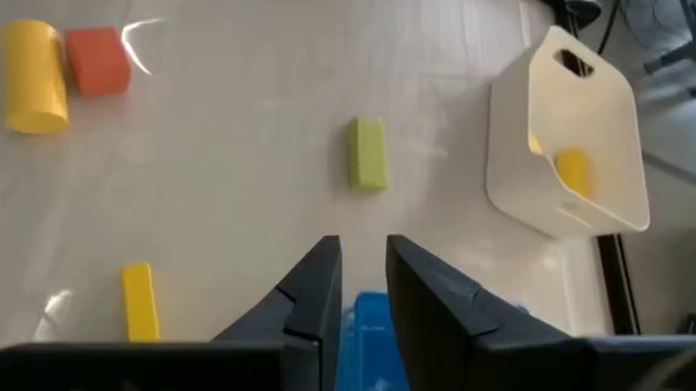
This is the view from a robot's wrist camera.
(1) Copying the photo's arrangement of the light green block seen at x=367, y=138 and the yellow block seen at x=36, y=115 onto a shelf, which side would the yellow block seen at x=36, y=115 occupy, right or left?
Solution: left
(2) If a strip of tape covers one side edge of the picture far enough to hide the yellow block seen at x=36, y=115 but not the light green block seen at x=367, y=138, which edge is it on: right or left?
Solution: left
